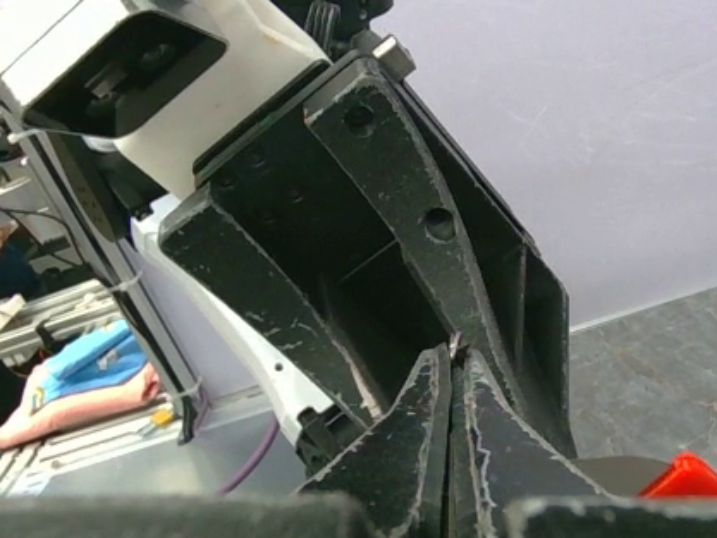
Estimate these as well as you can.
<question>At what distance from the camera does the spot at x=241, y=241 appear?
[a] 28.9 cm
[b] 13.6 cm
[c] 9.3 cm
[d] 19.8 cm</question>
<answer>[d] 19.8 cm</answer>
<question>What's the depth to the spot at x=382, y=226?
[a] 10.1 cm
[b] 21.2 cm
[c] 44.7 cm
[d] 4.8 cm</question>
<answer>[b] 21.2 cm</answer>
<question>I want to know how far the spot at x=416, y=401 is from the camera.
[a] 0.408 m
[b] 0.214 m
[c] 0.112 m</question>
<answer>[c] 0.112 m</answer>
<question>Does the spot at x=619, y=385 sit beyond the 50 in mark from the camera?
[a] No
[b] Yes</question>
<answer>[a] No</answer>
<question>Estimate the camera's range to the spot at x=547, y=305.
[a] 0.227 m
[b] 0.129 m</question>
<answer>[a] 0.227 m</answer>
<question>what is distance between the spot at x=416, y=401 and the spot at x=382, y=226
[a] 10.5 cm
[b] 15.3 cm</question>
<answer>[a] 10.5 cm</answer>
